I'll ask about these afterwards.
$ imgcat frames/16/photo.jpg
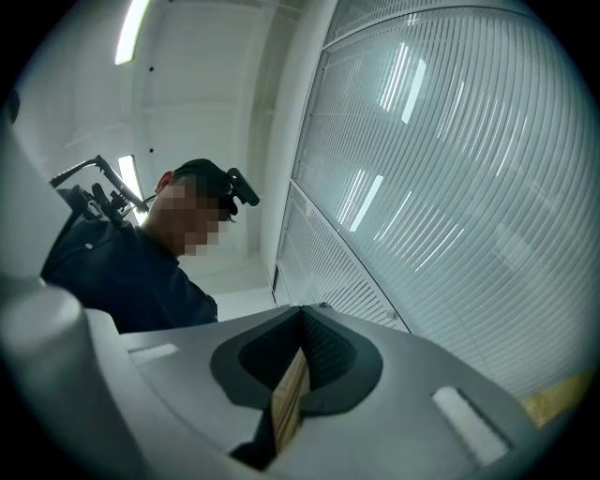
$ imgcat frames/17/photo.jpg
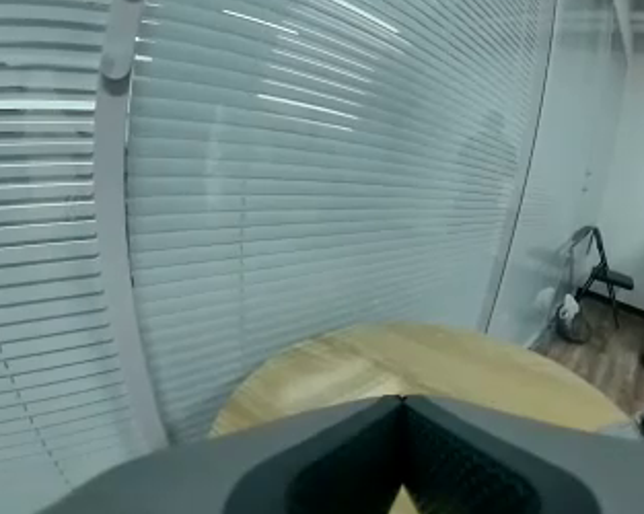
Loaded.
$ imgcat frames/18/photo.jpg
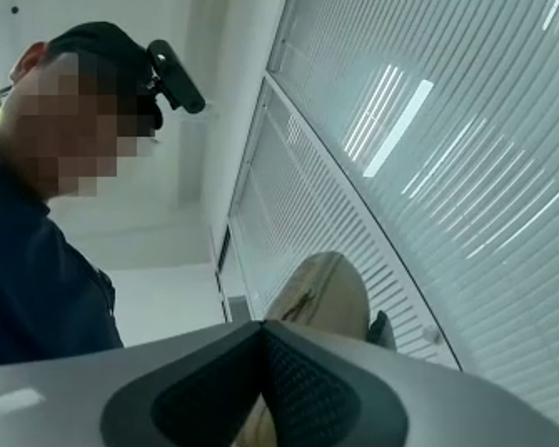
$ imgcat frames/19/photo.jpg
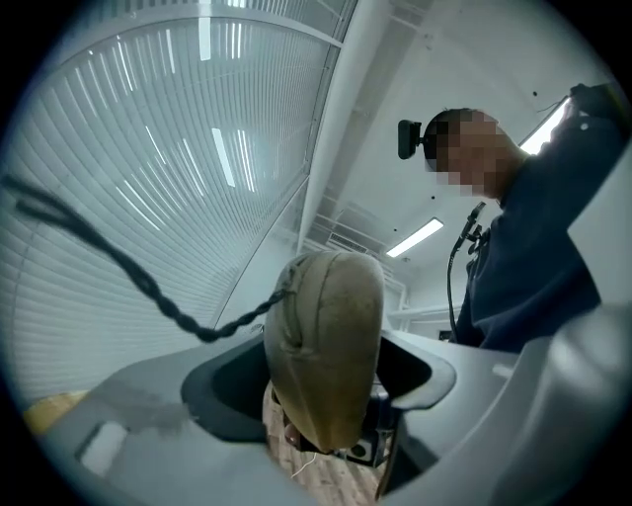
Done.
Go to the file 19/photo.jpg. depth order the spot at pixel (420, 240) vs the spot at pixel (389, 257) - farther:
the spot at pixel (389, 257)
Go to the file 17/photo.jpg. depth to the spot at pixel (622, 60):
146.4 cm
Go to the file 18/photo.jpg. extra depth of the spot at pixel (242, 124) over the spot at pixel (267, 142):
20.6 cm
